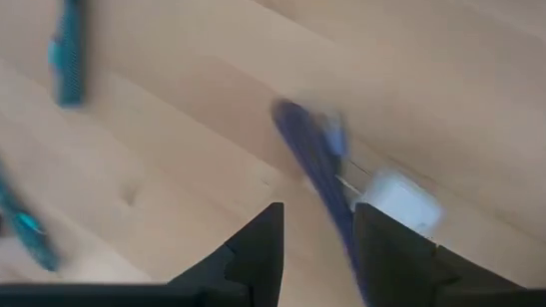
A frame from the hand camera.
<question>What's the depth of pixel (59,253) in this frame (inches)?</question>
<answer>Roughly 12.3 inches.</answer>
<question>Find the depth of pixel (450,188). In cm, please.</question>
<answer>Roughly 20.2 centimetres.</answer>
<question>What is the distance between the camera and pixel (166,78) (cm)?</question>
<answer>Roughly 26.2 centimetres.</answer>
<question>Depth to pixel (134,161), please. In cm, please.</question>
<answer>Roughly 28.5 centimetres.</answer>
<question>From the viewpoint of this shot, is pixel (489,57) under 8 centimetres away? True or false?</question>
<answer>False.</answer>
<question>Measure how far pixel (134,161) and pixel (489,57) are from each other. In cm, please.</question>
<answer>Roughly 27.5 centimetres.</answer>
